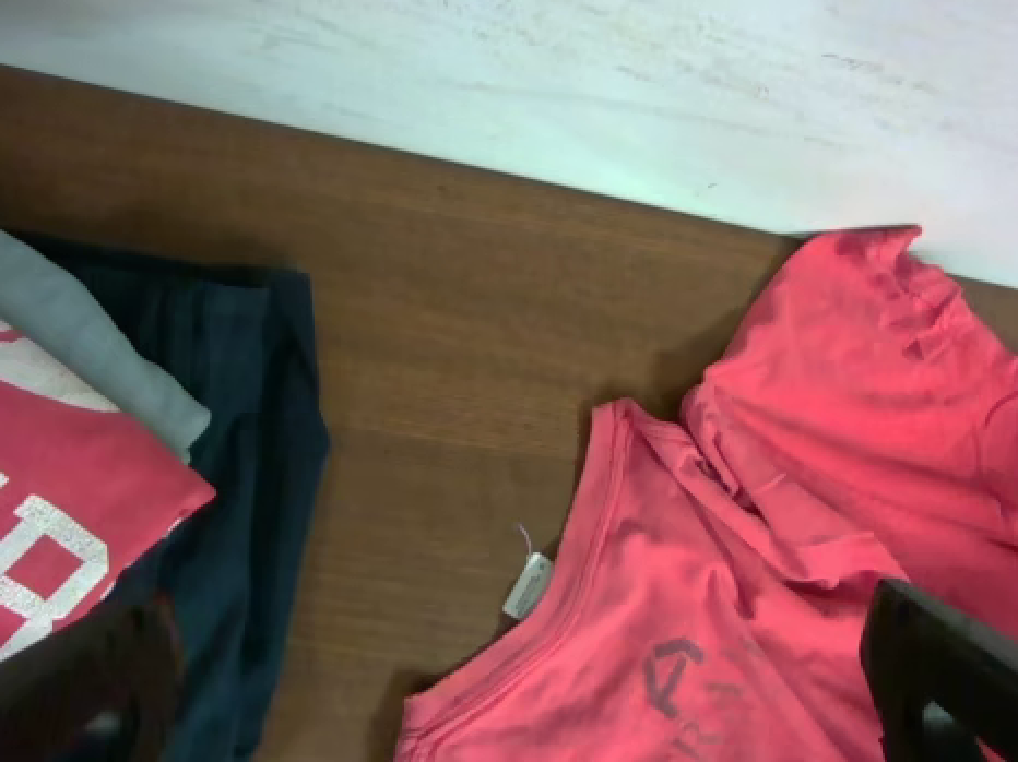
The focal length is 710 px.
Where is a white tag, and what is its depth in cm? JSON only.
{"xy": [531, 584], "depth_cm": 34.6}
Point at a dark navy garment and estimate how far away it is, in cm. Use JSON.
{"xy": [215, 322], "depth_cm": 28.6}
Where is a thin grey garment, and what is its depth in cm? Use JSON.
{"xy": [16, 282], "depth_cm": 24.6}
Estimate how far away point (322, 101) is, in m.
0.335
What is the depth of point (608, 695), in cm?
34.3
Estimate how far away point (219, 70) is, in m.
0.318
